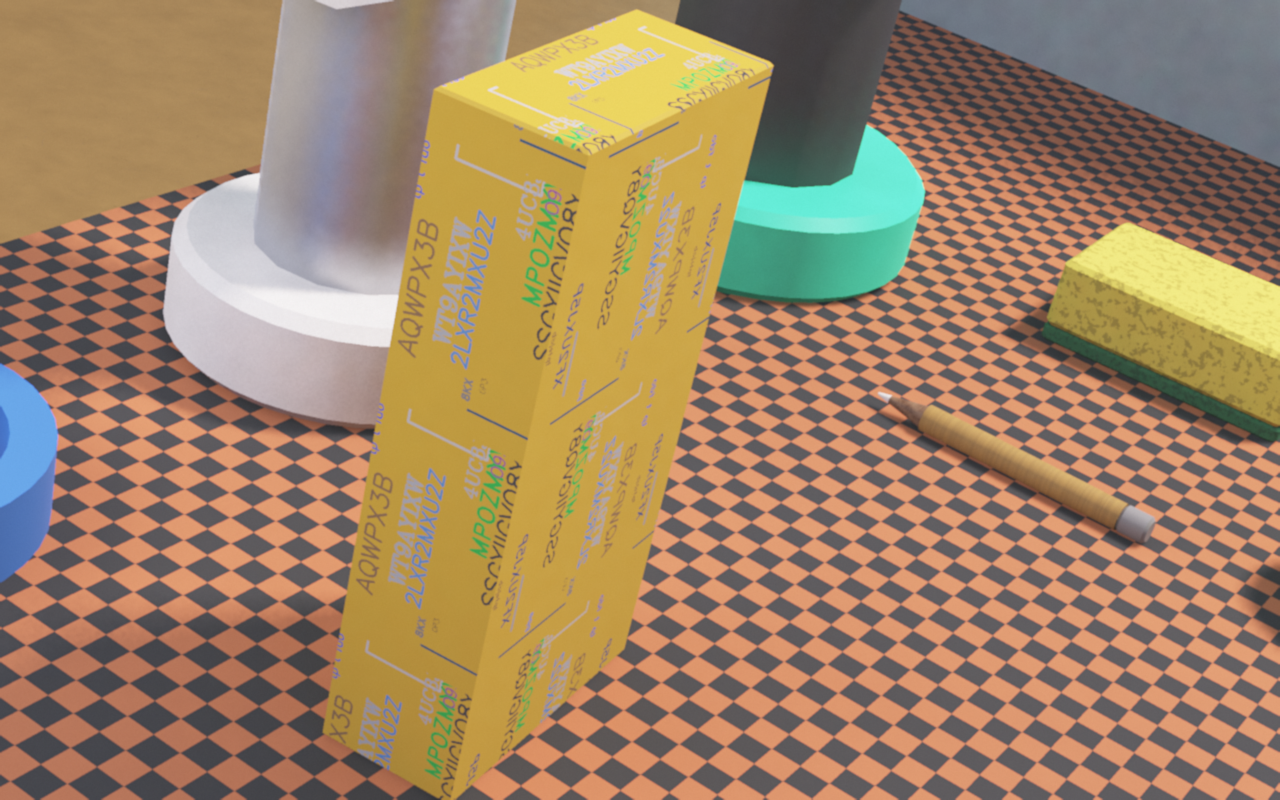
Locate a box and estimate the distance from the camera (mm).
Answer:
(536, 385), 439 mm

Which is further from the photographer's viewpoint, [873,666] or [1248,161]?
[1248,161]

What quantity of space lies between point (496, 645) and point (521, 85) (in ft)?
0.424

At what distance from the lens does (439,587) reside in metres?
0.472

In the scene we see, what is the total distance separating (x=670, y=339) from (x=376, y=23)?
0.155 metres

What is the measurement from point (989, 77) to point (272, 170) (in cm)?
51.1

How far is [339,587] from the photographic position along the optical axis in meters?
0.561

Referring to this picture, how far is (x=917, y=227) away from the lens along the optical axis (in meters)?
0.859

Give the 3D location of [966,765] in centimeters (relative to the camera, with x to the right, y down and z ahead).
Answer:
(8.6, 9.6, 55.1)

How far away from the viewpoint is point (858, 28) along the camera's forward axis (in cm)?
75.1

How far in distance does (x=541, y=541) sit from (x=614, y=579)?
5.9 cm

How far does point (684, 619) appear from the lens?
58.2 centimetres

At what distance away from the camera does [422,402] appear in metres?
0.456

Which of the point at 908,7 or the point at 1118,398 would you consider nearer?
the point at 1118,398

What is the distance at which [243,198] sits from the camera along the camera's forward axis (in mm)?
672

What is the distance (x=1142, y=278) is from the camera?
0.776 m

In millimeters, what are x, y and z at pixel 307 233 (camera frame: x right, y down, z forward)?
(-99, -50, 626)

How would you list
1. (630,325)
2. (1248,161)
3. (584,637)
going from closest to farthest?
(630,325) < (584,637) < (1248,161)
